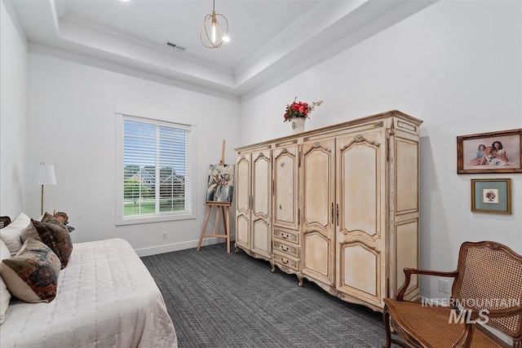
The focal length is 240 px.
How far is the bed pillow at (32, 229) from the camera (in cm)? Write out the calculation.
Edges: (38, 220), (22, 242)
True span ≈ 22.9 cm
Apparent span = sqrt((38 - 22)^2 + (242 - 220)^2) = 27 px
Distance = focal length * true span / apparent span = 240 * 22.9 / 27 = 203.6 cm
